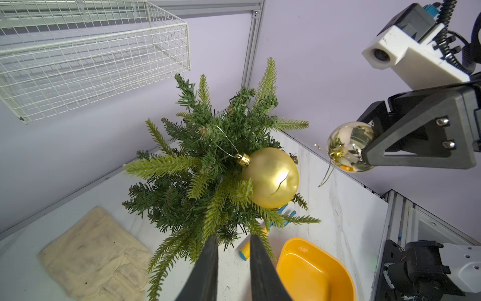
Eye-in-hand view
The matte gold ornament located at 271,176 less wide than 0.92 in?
no

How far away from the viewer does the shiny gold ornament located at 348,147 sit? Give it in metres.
0.199

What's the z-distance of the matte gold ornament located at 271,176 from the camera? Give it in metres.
0.153

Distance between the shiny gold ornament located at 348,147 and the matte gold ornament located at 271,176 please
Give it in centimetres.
11.3

